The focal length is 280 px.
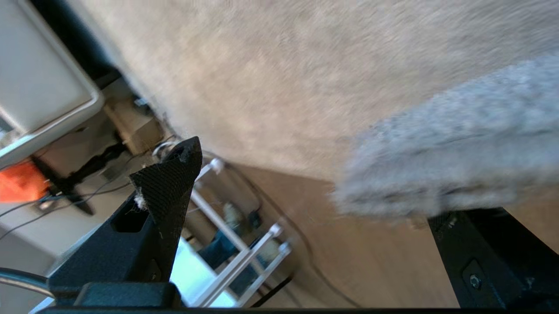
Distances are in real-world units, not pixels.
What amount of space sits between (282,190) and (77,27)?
1066 mm

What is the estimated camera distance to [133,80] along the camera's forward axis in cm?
119.9

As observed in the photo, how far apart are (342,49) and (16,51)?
1194 millimetres

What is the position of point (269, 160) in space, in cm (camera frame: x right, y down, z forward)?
(-2.9, -0.2, 76.7)

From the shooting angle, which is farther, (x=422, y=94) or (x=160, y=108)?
(x=160, y=108)

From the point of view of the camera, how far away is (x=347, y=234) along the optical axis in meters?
0.744

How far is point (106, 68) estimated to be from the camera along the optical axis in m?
1.231

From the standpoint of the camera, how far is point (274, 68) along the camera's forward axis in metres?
0.473

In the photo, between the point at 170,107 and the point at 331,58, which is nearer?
the point at 331,58

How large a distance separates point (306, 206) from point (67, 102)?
3.346 ft

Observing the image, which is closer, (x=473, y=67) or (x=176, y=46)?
(x=473, y=67)

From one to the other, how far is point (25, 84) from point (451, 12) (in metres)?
1.317

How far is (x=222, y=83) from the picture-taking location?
25.07 inches

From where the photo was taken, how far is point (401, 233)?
0.561 m

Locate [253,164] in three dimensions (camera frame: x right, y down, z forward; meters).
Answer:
(-0.082, 0.009, 0.874)

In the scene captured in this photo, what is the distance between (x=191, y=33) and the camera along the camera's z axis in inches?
22.81

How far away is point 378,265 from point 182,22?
0.727 metres

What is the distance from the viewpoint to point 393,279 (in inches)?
28.46

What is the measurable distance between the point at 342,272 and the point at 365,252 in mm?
268

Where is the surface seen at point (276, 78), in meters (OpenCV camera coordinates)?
(-0.007, -0.143, 0.490)

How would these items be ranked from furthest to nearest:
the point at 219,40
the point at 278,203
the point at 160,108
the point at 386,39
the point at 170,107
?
the point at 160,108 → the point at 170,107 → the point at 278,203 → the point at 219,40 → the point at 386,39

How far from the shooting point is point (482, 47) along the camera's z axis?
24.3cm

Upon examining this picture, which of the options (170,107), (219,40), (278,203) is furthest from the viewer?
(170,107)
